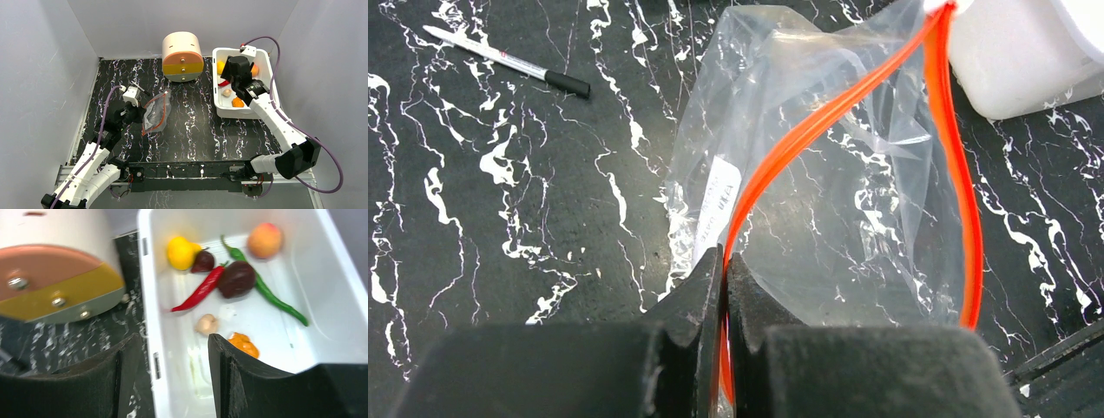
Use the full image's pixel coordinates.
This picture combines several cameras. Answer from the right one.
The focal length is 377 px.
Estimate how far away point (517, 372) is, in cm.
3.2
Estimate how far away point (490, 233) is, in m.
0.315
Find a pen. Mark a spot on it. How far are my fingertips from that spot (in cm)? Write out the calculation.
Where the fingertips would meet: at (724, 260), depth ≈ 14.9 cm
Pen: at (507, 60), depth ≈ 34.8 cm
Ahead = object depth - fingertip depth = 34.8 - 14.9 = 19.9 cm
Right of the fingertips ≈ -20.6 cm
Down from the fingertips ≈ -16.1 cm
Total distance = sqrt(ahead^2 + right^2 + down^2) = sqrt(19.9^2 + (-20.6)^2 + (-16.1)^2) = 32.9 cm
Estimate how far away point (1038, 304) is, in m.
0.375
